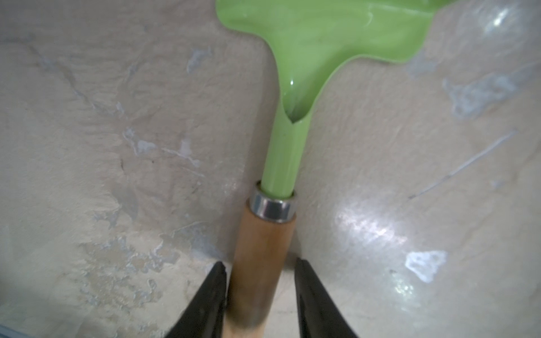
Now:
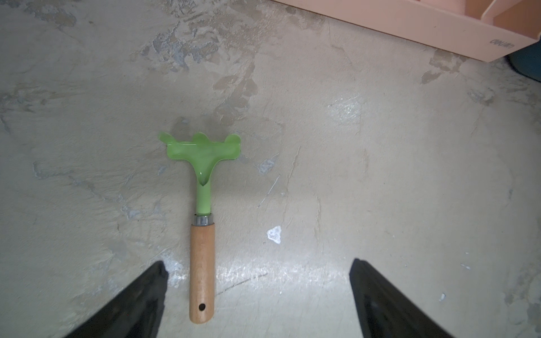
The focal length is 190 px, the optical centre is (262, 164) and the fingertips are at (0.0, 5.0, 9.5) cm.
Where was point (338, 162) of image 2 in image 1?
out of view
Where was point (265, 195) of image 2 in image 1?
[442, 176]
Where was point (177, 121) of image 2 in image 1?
out of view
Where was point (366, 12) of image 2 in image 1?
out of view
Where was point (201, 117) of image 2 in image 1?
out of view
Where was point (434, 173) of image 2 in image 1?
out of view
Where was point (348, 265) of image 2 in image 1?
out of view
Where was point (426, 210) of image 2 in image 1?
out of view
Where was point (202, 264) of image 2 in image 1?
[255, 295]
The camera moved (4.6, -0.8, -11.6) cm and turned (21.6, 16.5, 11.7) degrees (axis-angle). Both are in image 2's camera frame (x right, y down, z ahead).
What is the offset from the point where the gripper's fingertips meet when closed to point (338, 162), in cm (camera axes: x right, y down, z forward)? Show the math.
Match in image 1: out of view, so can't triangulate
Depth ≈ 21.9 cm
Right of the camera ≈ 8.9 cm
Down from the camera ≈ -0.1 cm
Offset = (right, down, depth) - fingertips = (8.9, -0.1, 21.9) - (0.0, 5.0, 9.5) = (8.9, -5.1, 12.4) cm
Between the fingers? no
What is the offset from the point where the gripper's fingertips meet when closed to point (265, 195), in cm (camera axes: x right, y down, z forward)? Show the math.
Match in image 1: (442, 176)
Lens distortion: small
Without the rotation = (442, 176) rotated by (-21.6, -16.5, -11.7) degrees = (371, 215)
Parallax in x = 371 - 265 = 106 px
Pixels from centre = 371 - 262 = 109 px
Depth = (focal length × move right - pixels from centre × move ahead) / parallax = (190 × 4.6 - 109 × (-11.6)) / 106 = (874 - (-1264.4)) / 106 = 2138.4 / 106 = 20.2 cm
Right of the camera ≈ 0.4 cm
Down from the camera ≈ 3.1 cm
Offset = (right, down, depth) - fingertips = (0.4, 3.1, 20.2) - (0.0, 5.0, 9.5) = (0.4, -1.9, 10.7) cm
Between the fingers? no
